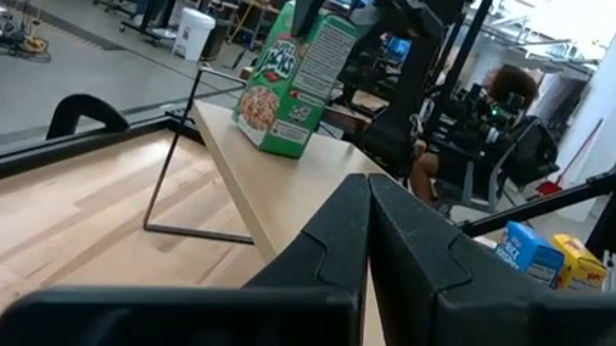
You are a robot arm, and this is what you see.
Q1. remaining fingertip advance to the board at [243, 167] (m)? A rough figure will do. Tell me briefly.
A1. About 0.22 m.

Q2. How far left or right should I steer the arm to line up with the board at [243, 167] (m)? A rough figure will do. Tell me briefly.
A2. It's 0.07 m to the left.

